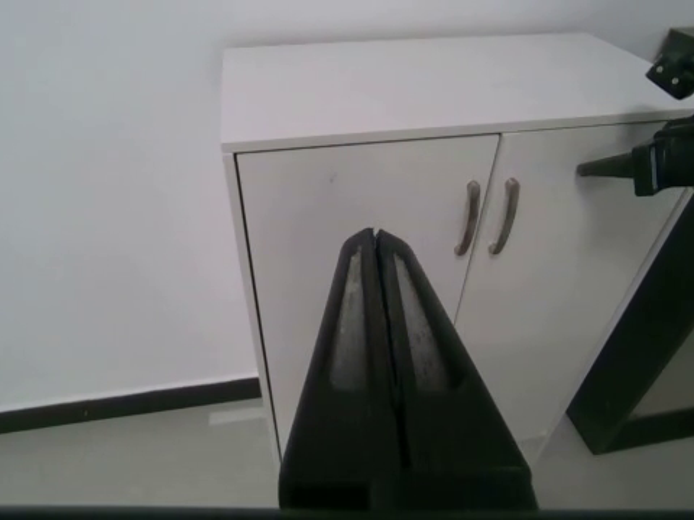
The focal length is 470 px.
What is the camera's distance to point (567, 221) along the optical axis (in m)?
0.581

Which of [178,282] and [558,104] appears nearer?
[558,104]

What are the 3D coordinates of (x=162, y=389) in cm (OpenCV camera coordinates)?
(-43.4, 30.5, 109.6)

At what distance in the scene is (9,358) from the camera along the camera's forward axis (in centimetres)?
95.0

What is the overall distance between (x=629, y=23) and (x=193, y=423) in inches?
46.22

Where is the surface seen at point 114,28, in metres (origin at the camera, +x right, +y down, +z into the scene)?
(-0.312, -0.311, 0.629)

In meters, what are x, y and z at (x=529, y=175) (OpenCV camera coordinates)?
(0.199, -0.092, 0.521)

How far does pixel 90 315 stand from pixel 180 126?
0.448 m

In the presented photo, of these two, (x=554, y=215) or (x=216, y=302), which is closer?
(x=554, y=215)

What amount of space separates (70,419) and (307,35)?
99.6 centimetres

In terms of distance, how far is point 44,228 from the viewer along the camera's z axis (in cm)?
78.4

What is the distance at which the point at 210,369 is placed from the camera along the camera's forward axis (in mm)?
1087

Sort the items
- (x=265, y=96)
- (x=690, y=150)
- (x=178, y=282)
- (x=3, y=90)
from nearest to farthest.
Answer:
(x=690, y=150), (x=265, y=96), (x=3, y=90), (x=178, y=282)

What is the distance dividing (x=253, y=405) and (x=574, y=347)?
0.728 meters

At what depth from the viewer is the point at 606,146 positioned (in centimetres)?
52.0

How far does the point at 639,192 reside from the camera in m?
0.443

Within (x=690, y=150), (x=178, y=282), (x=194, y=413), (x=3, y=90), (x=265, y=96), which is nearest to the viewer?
(x=690, y=150)

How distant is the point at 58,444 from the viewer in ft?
3.477

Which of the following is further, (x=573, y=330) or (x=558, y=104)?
(x=573, y=330)

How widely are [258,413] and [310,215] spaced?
0.786 meters

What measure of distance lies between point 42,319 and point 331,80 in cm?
74.9

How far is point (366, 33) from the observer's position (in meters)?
0.695

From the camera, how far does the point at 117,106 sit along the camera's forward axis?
0.688 metres
